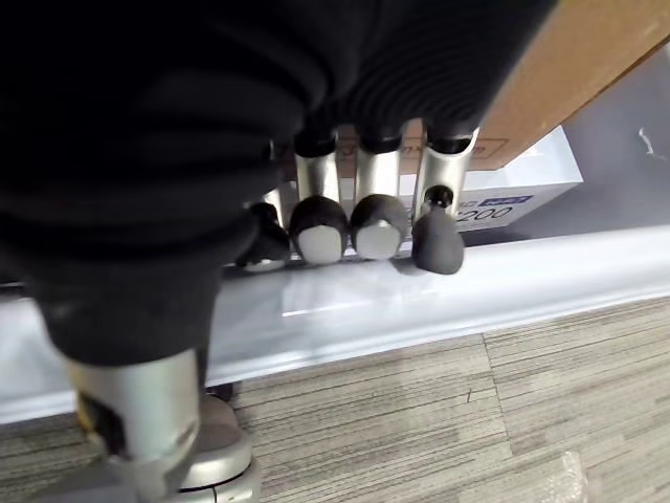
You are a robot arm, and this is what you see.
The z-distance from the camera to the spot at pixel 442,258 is 11.0 cm.
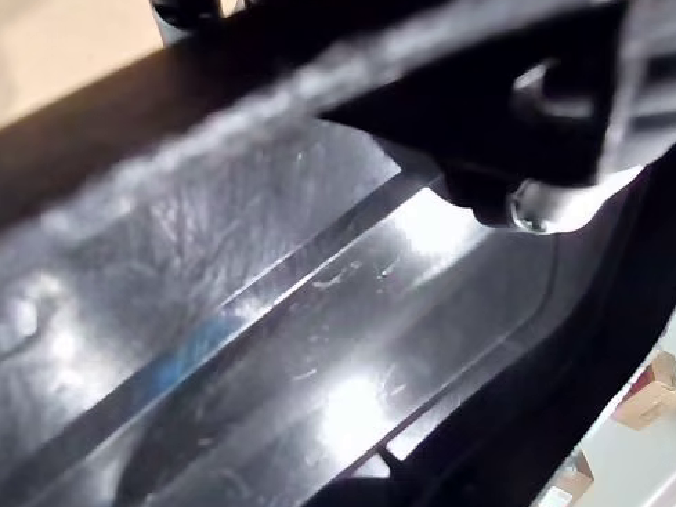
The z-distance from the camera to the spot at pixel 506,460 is 14.4 cm.
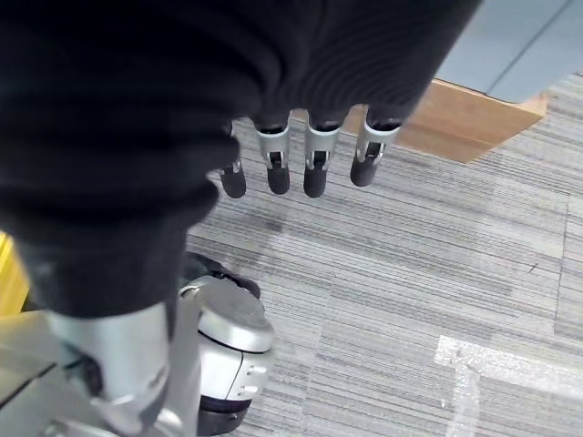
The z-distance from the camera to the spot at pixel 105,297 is 6.9 cm.
